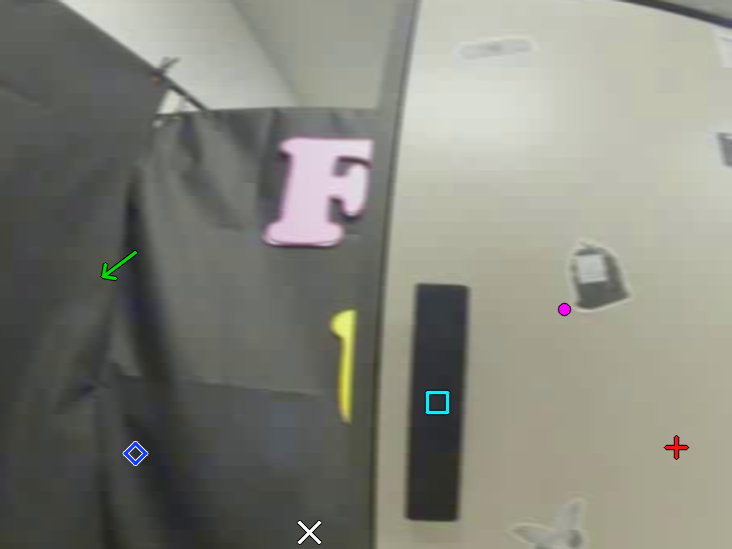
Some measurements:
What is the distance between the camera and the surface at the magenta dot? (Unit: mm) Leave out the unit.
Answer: 358
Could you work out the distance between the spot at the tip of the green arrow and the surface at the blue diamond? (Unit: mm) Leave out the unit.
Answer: 514
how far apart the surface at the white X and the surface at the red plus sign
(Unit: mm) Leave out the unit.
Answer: 969
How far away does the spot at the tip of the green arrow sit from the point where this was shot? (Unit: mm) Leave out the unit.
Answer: 1231
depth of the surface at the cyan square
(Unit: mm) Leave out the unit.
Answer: 350
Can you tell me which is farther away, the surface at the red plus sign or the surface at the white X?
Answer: surface at the white X
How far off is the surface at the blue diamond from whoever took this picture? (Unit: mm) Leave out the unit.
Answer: 1126
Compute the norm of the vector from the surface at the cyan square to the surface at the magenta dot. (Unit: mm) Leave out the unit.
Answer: 123
